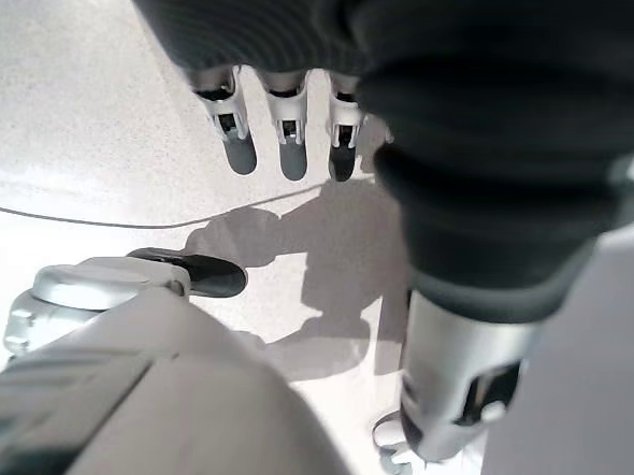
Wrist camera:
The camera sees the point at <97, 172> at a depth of 54.8 cm.
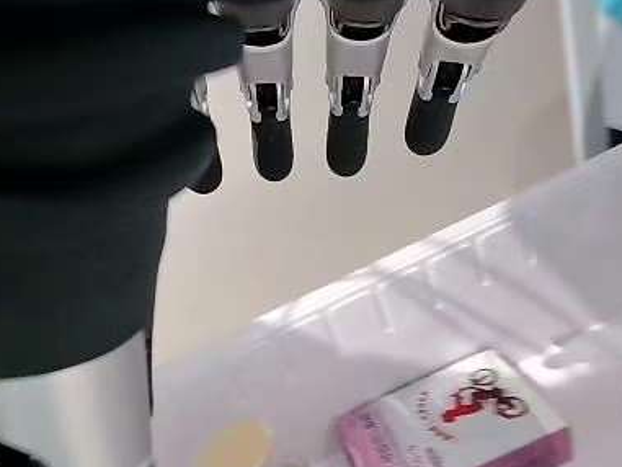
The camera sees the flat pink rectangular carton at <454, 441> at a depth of 25.6 cm.
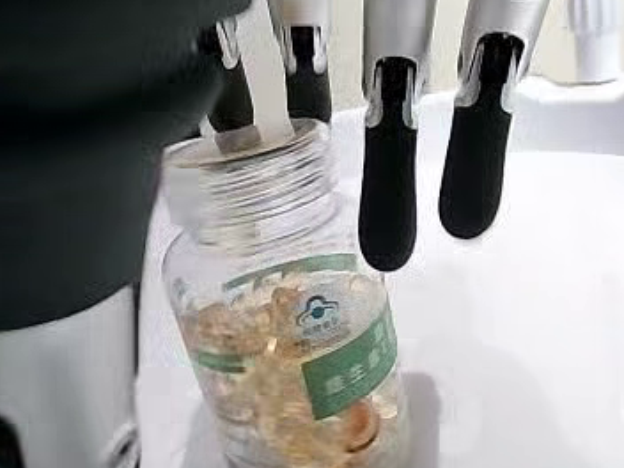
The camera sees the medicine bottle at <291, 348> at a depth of 13.7 cm.
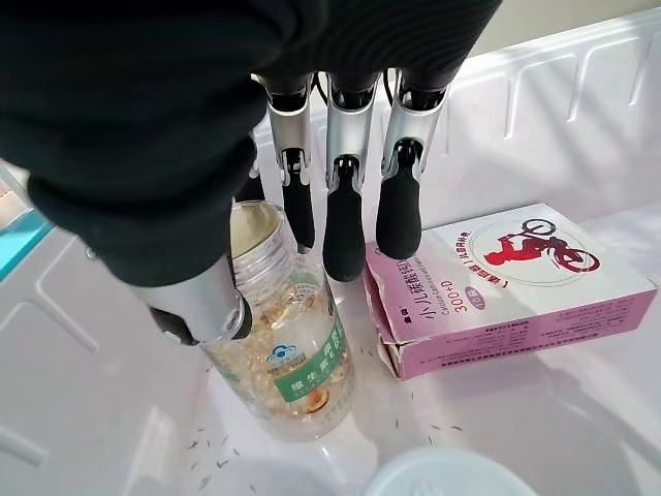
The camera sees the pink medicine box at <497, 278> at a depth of 14.9 cm.
